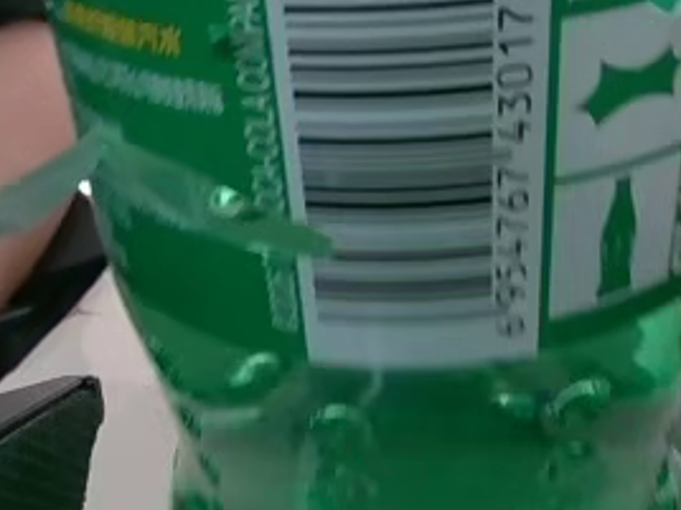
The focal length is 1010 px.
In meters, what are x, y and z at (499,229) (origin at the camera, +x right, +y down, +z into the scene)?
(0.012, -0.002, 0.075)

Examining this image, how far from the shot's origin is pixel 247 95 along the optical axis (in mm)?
70

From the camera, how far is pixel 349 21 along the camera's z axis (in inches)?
2.60

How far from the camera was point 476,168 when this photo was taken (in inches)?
2.80

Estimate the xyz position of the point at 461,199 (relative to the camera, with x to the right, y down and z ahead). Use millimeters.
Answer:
(9, -4, 72)

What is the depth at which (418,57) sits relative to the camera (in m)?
0.07

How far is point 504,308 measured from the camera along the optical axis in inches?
3.17

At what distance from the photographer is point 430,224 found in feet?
0.24

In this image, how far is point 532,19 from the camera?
0.218ft

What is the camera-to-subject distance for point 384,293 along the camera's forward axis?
78 mm

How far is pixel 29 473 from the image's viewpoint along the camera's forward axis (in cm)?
8.2

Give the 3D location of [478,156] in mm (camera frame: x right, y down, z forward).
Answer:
(10, -7, 71)
